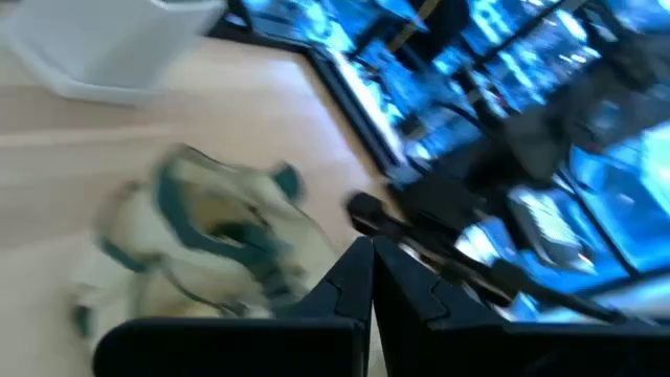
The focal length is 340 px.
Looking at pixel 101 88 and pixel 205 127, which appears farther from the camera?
pixel 205 127

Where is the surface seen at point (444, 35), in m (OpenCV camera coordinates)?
(0.846, -1.248, 2.684)

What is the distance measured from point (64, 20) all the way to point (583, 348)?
0.362 metres

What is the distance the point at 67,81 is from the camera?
0.970 ft

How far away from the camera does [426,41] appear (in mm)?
2717

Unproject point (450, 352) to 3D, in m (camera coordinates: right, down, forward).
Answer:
(0.016, 0.023, 0.048)

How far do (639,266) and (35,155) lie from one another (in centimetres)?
386.9

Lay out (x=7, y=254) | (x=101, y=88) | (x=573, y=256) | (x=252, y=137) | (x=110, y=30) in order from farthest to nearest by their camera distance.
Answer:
(x=573, y=256) → (x=252, y=137) → (x=101, y=88) → (x=110, y=30) → (x=7, y=254)

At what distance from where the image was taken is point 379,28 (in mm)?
2669

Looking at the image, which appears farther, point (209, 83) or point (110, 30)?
point (209, 83)

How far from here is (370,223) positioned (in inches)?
13.80

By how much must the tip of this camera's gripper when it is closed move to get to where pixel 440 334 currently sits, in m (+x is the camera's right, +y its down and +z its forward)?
(0.006, 0.003, -0.057)

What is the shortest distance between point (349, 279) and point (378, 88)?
3113mm

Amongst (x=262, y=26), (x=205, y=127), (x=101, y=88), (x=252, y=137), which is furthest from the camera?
(x=262, y=26)

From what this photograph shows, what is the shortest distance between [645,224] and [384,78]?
99.67 inches

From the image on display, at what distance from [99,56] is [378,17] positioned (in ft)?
8.803

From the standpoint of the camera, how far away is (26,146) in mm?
266

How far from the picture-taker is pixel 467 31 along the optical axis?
2655 millimetres

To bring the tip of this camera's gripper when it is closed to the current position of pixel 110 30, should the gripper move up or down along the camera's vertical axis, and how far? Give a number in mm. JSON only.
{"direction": "up", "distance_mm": 146}

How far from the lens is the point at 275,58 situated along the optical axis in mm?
608

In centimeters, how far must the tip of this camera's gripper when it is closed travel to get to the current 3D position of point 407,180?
55.8

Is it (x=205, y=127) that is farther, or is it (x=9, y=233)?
(x=205, y=127)

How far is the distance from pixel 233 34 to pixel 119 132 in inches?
11.22

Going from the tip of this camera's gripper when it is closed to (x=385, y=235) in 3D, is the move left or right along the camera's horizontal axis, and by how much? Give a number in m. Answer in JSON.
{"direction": "right", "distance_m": 0.038}

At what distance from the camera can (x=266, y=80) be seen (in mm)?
549

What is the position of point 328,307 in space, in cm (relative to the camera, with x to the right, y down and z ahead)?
(-0.2, 2.1, 6.1)

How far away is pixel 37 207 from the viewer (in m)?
0.251
